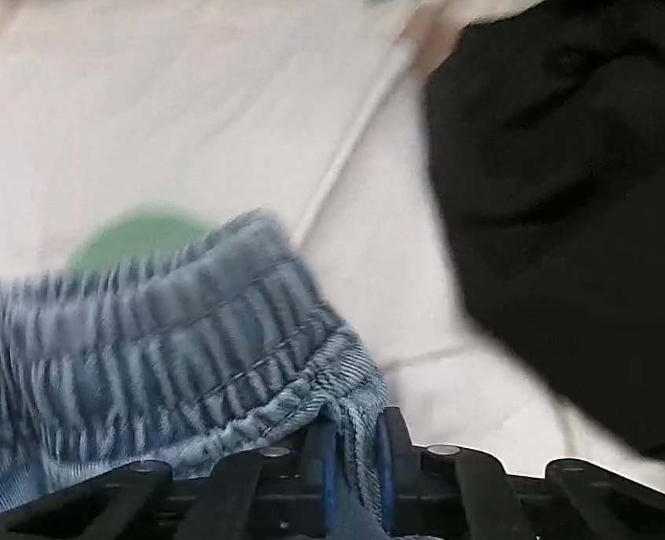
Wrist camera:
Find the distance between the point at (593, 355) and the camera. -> 18.1cm
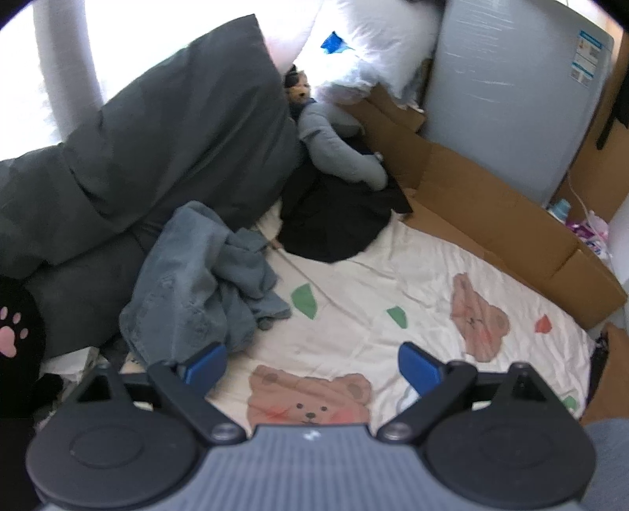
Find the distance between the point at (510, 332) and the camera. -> 59.7cm
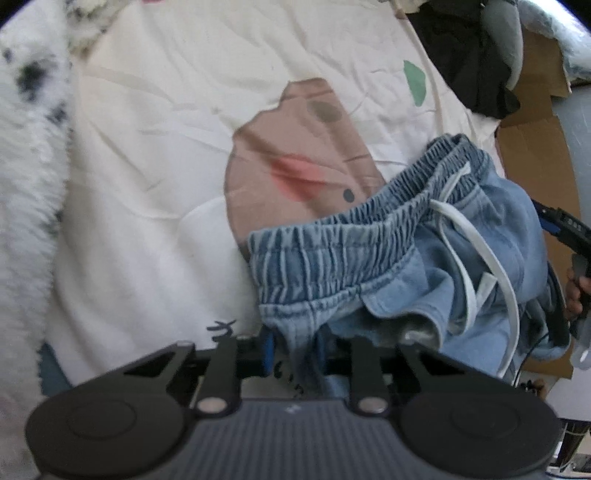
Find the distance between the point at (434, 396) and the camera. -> 5.8cm
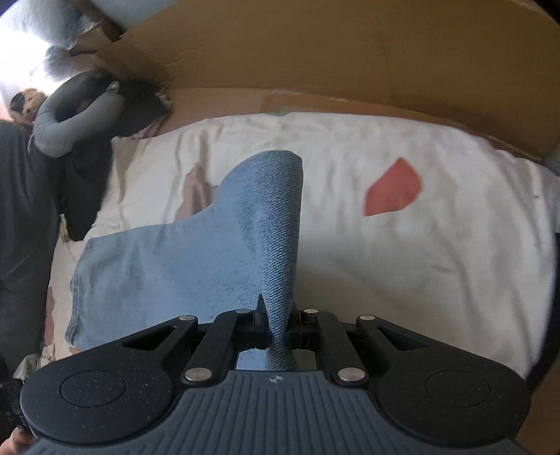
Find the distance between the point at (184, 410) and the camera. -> 4.4cm
